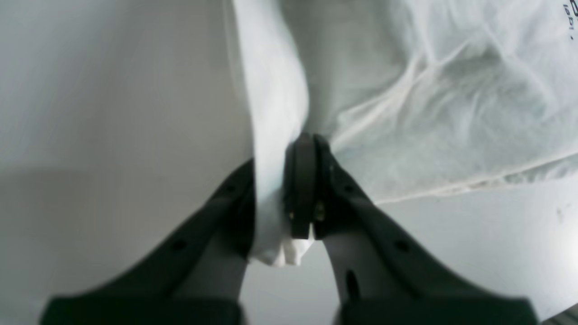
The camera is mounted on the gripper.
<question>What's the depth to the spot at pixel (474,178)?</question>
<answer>6.2 in</answer>
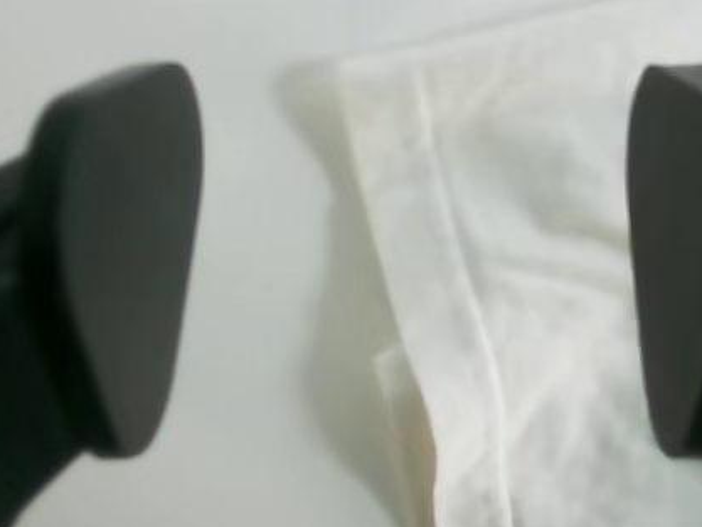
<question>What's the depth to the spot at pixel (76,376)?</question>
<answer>3.5 in</answer>
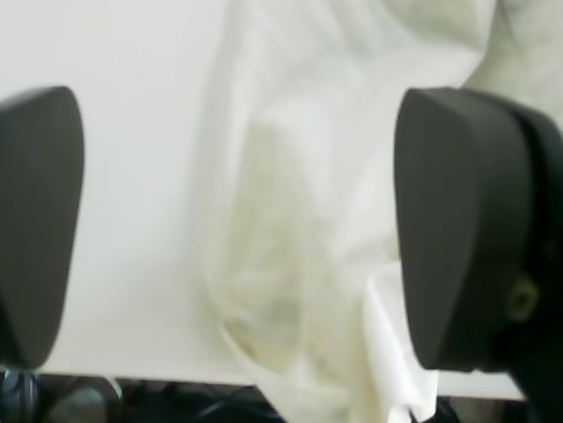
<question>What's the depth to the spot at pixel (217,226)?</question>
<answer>10.3 in</answer>
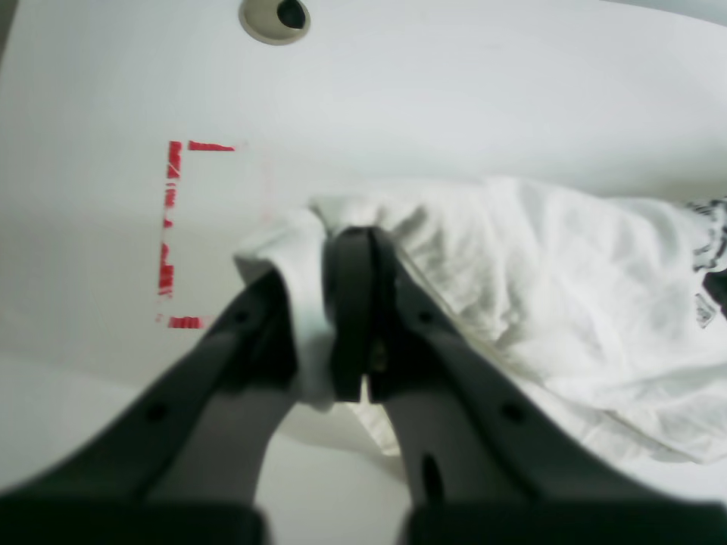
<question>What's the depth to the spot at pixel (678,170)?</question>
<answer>16.2 in</answer>
